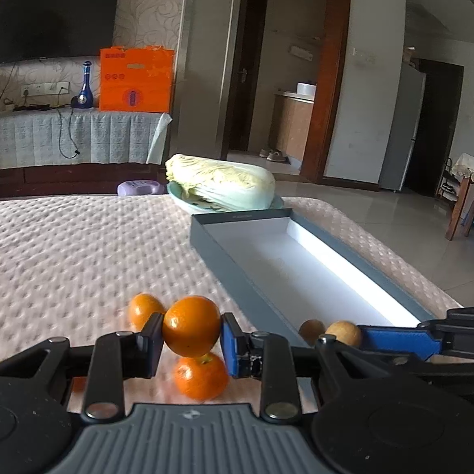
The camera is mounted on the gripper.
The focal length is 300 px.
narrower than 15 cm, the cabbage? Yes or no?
Yes
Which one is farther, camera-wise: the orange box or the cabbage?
The orange box
